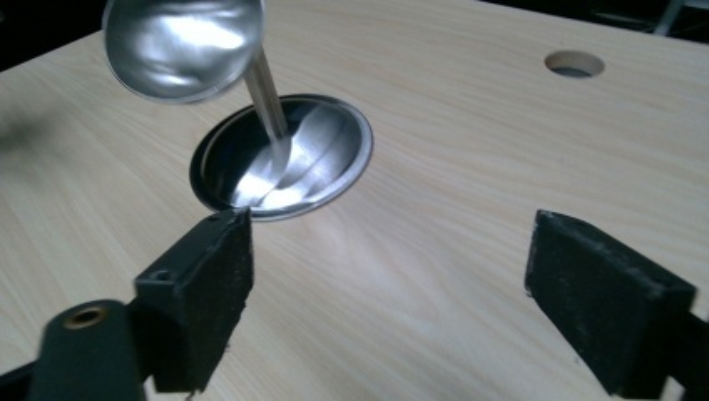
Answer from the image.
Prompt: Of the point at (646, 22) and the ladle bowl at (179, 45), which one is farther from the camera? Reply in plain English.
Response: That would be the point at (646, 22).

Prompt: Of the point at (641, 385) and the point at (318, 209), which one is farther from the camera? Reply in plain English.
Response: That would be the point at (318, 209).

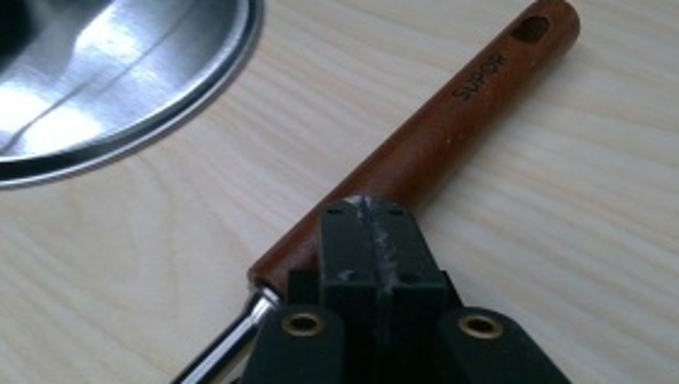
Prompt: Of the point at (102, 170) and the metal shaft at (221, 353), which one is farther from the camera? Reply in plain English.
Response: That would be the point at (102, 170).

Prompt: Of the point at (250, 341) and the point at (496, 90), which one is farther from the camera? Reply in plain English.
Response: That would be the point at (496, 90).

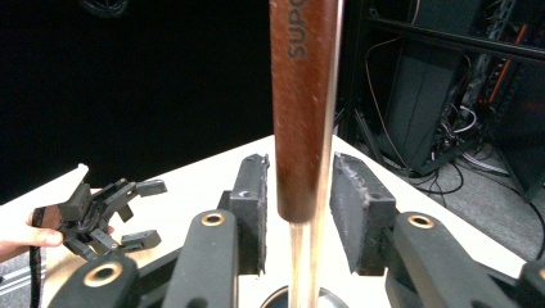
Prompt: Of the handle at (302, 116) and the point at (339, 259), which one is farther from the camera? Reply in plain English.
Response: That would be the point at (339, 259).

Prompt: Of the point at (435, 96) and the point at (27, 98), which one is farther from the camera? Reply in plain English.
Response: That would be the point at (435, 96).

